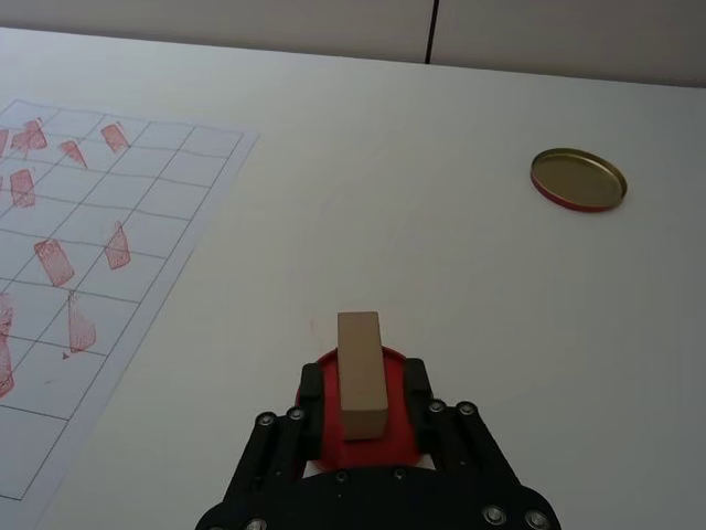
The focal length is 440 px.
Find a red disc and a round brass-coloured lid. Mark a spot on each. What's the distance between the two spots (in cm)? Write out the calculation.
Red disc: at (368, 455), depth ≈ 16.6 cm
Round brass-coloured lid: at (571, 177), depth ≈ 30.7 cm
Gap in the image plane ≈ 20.2 cm
Depth gap = 30.7 − 16.6 = 14.1 cm
Straight-line distance = √(gap in the image plane² + depth gap²) = √(20.2² + 14.1²) = 24.6 cm
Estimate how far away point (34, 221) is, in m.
0.28
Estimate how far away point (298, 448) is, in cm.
14.1
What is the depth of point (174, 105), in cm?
35.0
